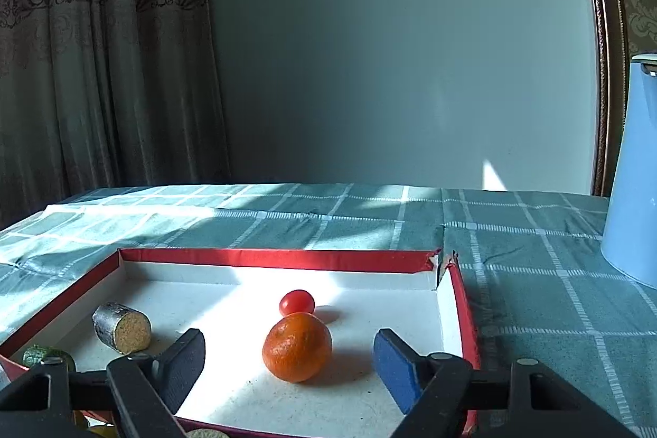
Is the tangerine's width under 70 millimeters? Yes.
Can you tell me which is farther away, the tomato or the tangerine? tomato
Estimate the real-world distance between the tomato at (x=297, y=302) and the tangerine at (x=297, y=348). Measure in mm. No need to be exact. 65
